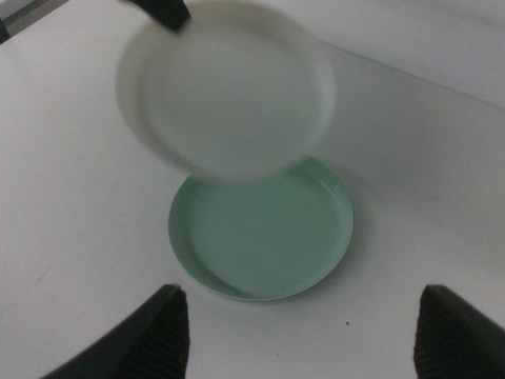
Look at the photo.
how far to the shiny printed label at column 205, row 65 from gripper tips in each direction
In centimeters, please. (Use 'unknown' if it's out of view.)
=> unknown
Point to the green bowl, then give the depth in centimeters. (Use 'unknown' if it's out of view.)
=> column 262, row 237, 47.7 cm
